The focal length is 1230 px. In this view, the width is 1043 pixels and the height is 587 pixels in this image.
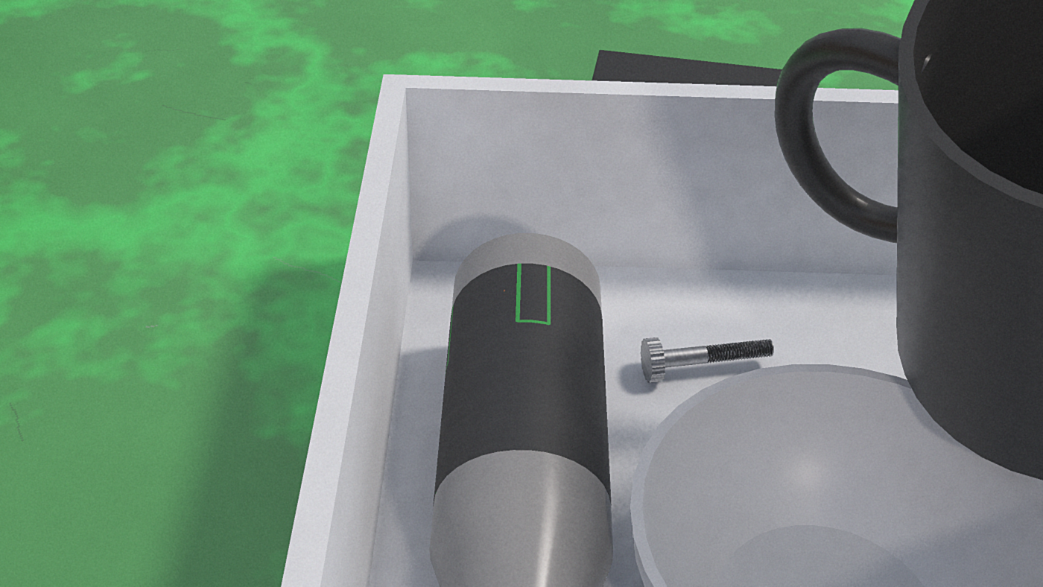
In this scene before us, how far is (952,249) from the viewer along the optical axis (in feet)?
0.87

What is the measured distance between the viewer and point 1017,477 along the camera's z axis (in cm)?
32.3

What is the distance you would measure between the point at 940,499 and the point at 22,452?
0.27m

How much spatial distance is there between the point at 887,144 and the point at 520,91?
12.4 centimetres

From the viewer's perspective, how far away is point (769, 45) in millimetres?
576

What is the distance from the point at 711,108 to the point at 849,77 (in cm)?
18.2

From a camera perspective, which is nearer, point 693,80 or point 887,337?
point 887,337

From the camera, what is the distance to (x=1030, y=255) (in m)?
0.24

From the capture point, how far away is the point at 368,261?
0.33m

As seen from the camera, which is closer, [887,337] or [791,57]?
[791,57]

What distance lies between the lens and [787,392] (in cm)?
34.6

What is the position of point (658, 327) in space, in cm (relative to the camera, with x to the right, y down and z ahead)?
(4.7, 1.2, 42.0)

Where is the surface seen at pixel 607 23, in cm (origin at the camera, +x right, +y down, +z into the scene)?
(4.1, -12.9, 58.9)

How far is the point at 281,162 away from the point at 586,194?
14.0 centimetres

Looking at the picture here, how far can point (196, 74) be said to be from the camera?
1.784ft

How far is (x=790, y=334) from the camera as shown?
1.375ft

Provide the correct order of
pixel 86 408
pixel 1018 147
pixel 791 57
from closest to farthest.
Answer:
pixel 791 57, pixel 1018 147, pixel 86 408

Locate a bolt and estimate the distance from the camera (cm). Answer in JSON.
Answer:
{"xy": [696, 355], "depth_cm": 39.7}
